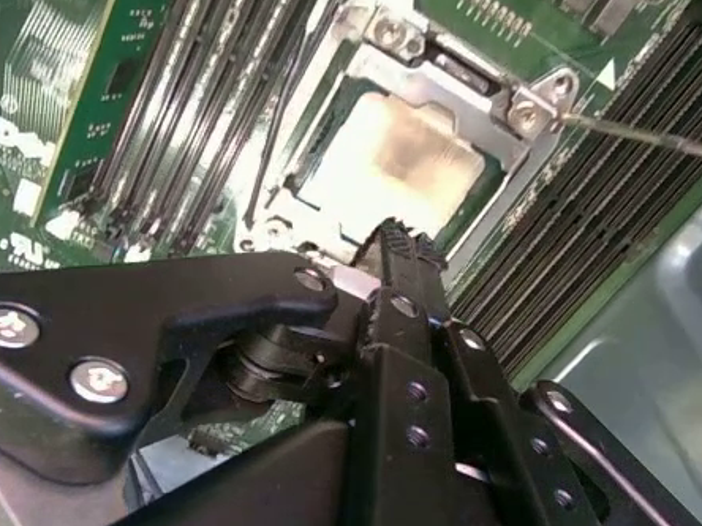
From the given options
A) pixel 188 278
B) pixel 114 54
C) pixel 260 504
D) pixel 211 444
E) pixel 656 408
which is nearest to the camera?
pixel 260 504

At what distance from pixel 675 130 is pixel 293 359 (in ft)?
0.469

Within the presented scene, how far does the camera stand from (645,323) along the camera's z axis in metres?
0.201

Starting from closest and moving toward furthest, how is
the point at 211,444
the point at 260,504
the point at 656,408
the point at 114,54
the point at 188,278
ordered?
1. the point at 260,504
2. the point at 188,278
3. the point at 114,54
4. the point at 656,408
5. the point at 211,444

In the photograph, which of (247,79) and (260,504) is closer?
(260,504)

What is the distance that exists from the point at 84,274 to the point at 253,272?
0.101ft

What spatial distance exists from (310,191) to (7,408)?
137 millimetres

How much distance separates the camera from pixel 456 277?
0.213m

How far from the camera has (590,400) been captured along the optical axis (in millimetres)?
207

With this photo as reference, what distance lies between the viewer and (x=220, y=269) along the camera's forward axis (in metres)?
0.103

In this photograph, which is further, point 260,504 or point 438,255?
point 438,255

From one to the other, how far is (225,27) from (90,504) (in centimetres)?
14.2

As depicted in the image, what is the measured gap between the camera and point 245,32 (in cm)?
17.6

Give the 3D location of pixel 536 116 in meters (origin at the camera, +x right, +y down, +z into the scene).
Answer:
(0.053, -0.042, 0.181)

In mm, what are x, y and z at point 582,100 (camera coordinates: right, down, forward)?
(67, -47, 185)

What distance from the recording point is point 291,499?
0.069 metres

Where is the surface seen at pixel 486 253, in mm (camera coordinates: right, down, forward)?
(45, -3, 209)

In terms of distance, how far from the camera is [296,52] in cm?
17.9

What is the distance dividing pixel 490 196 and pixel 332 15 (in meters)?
0.071

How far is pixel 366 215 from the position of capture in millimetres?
196

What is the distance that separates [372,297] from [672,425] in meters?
0.104

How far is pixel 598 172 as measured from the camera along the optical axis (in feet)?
0.638
